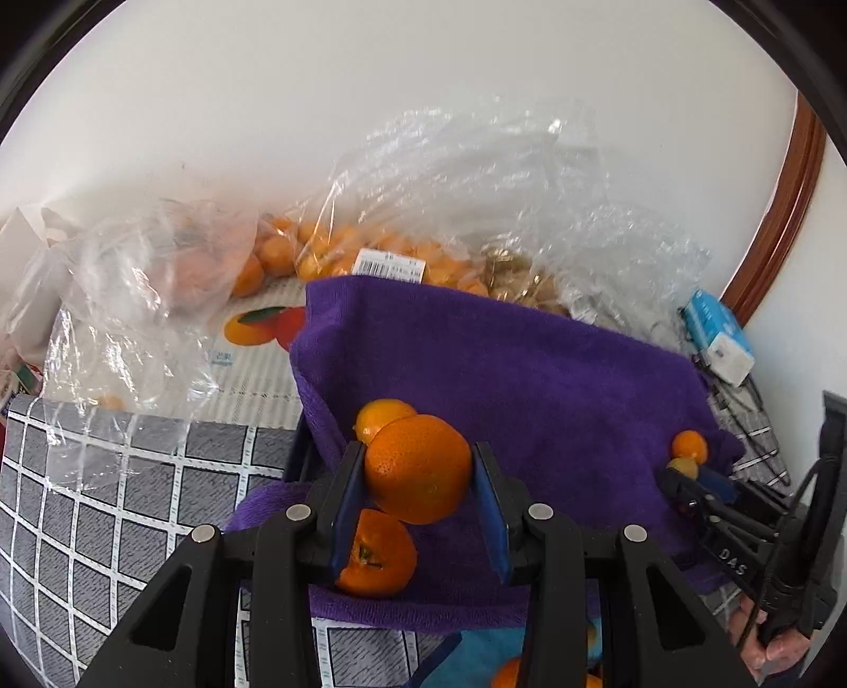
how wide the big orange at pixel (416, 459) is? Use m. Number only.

0.036

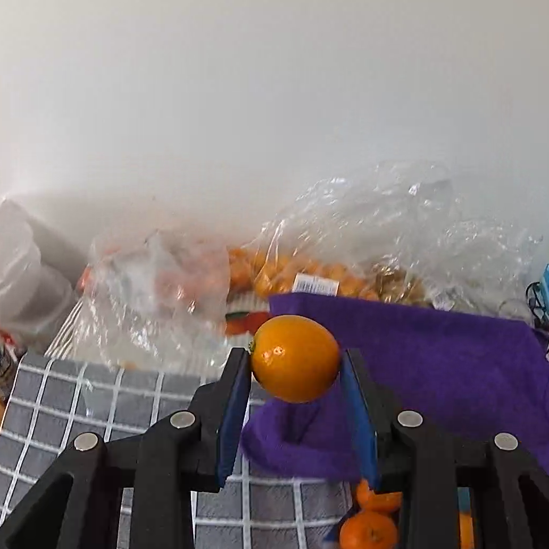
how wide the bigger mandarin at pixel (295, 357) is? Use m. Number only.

0.031

